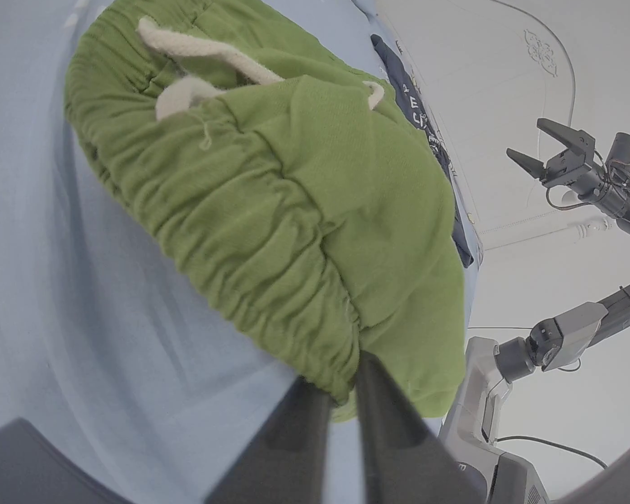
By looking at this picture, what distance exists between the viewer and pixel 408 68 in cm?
77.2

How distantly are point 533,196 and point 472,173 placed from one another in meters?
0.254

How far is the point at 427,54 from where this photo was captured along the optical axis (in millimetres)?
740

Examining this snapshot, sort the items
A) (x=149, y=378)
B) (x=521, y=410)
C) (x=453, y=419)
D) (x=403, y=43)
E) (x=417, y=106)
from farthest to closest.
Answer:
(x=403, y=43), (x=417, y=106), (x=521, y=410), (x=453, y=419), (x=149, y=378)

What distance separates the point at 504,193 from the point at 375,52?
67.7cm

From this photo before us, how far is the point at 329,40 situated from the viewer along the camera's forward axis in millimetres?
262

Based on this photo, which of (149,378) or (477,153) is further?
(477,153)

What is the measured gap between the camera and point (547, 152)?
1.774ft

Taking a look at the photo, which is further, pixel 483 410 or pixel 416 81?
pixel 416 81

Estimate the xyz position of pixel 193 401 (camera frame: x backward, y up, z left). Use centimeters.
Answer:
(-8.3, -6.2, 5.2)

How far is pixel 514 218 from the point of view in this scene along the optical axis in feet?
2.238

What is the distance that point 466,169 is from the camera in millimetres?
767

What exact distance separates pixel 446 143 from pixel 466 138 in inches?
3.34

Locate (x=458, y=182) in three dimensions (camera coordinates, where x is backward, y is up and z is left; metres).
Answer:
(-0.795, 0.273, -0.563)

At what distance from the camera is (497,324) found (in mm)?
468

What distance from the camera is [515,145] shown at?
2.029 ft

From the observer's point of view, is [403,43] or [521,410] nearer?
[521,410]

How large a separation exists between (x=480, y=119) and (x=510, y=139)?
137 mm

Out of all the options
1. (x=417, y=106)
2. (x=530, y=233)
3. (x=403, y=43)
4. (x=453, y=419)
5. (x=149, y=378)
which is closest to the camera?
(x=149, y=378)

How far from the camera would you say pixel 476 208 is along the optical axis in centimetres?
77.5

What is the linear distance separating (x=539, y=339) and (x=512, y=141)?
0.723m

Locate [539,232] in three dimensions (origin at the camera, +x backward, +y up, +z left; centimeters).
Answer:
(-62.9, 6.1, -82.8)

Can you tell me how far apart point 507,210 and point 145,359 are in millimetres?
1019
